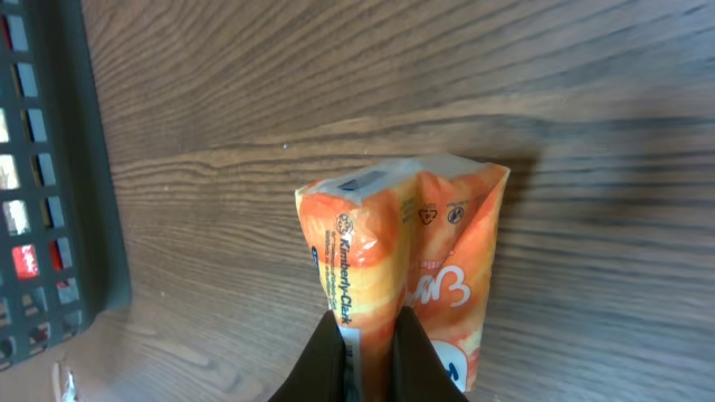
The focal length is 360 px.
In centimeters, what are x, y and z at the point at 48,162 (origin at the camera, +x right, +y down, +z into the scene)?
(-26.0, -3.3, 30.1)

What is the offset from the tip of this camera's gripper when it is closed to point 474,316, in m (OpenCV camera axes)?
(0.034, -0.001, 0.007)

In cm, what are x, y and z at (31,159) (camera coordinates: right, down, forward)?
(-26.6, -3.5, 29.3)

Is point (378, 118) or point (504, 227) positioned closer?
point (504, 227)

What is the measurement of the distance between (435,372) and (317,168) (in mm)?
133

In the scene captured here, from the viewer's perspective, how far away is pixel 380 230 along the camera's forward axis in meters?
0.07

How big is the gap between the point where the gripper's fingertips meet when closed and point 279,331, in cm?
14.5

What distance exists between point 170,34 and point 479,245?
10.03 inches

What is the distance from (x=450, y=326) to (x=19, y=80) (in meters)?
0.38

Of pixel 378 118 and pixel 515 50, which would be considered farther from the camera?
pixel 378 118

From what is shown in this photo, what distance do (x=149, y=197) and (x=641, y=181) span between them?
0.33 meters

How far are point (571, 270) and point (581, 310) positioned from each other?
0.01m

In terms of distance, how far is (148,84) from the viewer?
10.89 inches

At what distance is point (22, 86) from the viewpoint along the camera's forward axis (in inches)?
11.56

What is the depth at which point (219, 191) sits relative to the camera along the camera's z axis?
0.24 meters

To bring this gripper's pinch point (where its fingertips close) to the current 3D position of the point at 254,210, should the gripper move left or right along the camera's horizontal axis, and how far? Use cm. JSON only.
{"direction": "left", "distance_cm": 6.2}

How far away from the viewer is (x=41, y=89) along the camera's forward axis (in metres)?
0.30

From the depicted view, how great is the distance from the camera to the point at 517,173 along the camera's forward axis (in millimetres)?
126

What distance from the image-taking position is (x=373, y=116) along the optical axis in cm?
15.8

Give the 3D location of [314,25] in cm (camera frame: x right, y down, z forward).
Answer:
(-2.1, -8.3, 17.0)

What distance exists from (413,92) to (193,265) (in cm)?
22.0

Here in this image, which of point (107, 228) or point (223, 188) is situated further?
point (107, 228)

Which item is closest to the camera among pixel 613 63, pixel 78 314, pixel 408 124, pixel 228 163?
pixel 613 63

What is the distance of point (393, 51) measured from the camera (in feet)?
0.48

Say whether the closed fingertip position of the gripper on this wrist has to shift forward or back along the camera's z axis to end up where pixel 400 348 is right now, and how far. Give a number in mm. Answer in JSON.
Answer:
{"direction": "back", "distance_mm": 24}

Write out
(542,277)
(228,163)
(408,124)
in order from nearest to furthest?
(542,277) < (408,124) < (228,163)

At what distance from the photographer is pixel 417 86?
0.14 metres
